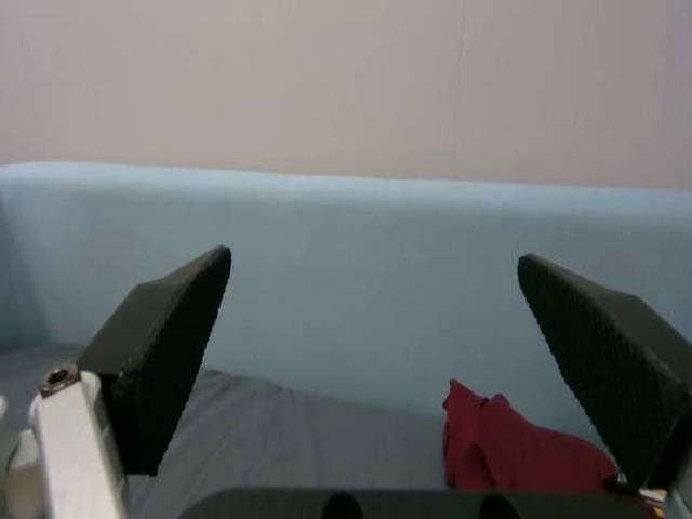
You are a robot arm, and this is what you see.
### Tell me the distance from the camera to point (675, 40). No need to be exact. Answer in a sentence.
It's 44 centimetres away.

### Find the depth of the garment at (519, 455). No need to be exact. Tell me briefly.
Roughly 43 centimetres from the viewpoint.

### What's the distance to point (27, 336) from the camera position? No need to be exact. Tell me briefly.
61 centimetres from the camera.

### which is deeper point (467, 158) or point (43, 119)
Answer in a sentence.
I'd go with point (43, 119).

